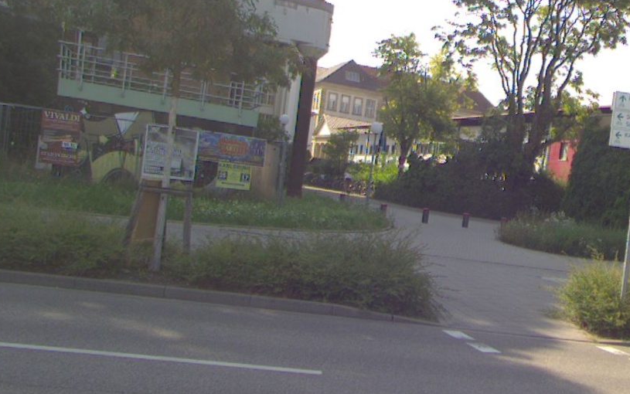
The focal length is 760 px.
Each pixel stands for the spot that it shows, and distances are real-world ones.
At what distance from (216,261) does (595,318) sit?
17.1 ft

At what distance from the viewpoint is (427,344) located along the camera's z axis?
8.31 metres

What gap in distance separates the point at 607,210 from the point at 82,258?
1107 inches

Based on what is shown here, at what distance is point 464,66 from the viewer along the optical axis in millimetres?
43957

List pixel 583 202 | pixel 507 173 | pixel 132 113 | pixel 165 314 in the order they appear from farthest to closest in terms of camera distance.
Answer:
pixel 507 173 → pixel 583 202 → pixel 132 113 → pixel 165 314

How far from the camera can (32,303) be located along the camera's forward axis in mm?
8482

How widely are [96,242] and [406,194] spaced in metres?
37.2

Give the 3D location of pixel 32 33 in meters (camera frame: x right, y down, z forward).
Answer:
(-8.89, -5.06, 27.12)

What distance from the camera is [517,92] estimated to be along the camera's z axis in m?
42.0

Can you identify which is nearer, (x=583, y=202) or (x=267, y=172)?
(x=267, y=172)

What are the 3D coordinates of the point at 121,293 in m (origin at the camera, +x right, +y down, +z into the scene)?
(-2.21, 1.11, 9.61)

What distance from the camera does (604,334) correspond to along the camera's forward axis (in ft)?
33.1

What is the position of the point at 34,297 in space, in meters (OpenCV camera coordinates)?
(-2.93, 1.04, 8.89)

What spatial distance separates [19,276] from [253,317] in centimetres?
281

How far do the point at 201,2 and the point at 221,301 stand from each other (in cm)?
344

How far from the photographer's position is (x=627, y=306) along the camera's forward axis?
1012 cm

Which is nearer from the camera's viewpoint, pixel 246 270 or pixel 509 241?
pixel 246 270

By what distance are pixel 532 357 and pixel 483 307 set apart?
3124 millimetres

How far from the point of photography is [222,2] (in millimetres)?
9776

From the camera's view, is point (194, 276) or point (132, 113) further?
point (132, 113)

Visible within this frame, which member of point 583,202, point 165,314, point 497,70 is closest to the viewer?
point 165,314

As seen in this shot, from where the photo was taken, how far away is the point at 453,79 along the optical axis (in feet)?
164

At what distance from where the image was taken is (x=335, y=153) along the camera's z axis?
65261 millimetres
